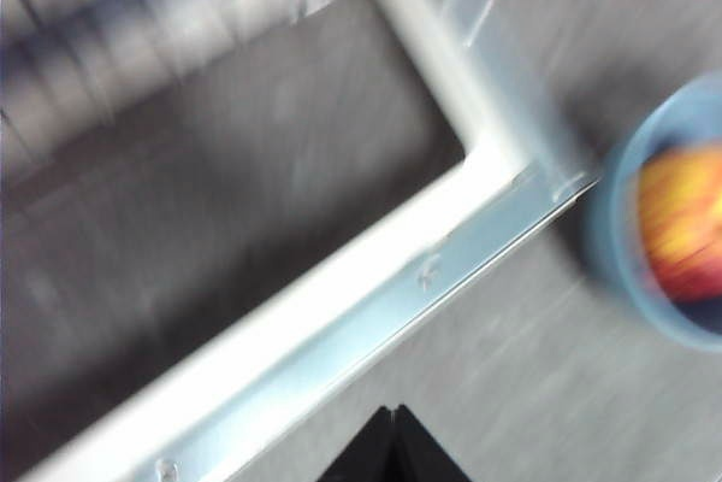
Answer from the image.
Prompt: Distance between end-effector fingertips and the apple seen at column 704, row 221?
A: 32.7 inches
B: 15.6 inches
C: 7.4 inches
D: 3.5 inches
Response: C

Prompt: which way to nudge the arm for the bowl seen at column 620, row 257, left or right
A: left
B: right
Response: B

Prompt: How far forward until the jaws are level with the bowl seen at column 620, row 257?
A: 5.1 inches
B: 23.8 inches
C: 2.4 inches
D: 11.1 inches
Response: A

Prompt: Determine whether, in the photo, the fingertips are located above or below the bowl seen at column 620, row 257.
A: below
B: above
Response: A

